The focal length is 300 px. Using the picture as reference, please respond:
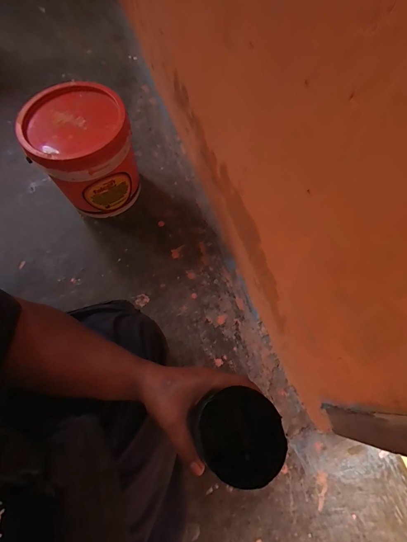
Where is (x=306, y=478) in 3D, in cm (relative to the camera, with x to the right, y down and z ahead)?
(16.9, 34.1, 49.0)

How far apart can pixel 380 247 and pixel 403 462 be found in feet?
1.596

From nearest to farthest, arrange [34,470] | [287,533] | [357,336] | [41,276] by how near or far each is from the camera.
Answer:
[34,470]
[357,336]
[287,533]
[41,276]

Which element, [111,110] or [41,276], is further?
[41,276]

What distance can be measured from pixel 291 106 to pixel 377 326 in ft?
0.680

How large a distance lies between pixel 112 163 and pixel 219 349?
40.0 cm

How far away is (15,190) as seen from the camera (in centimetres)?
75.2

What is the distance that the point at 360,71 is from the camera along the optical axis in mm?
186

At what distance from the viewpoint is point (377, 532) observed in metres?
0.460

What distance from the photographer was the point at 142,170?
72.7cm

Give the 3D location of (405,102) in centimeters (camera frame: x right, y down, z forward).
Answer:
(11.4, -9.5, 16.8)

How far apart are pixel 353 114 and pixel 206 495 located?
558 millimetres

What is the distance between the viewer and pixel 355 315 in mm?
278

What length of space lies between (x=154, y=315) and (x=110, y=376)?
232mm

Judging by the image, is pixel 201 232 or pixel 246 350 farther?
pixel 201 232

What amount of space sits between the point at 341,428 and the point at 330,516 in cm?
18.1

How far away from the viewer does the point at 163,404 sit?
0.337 metres

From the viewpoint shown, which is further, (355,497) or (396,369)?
(355,497)

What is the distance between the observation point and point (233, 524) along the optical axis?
0.469 metres

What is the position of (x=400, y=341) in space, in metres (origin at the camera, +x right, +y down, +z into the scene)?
(0.153, 0.055, 0.231)

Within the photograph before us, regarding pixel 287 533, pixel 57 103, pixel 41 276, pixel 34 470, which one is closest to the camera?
pixel 34 470

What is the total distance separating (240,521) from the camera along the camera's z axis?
1.543ft

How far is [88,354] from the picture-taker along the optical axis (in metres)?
0.360
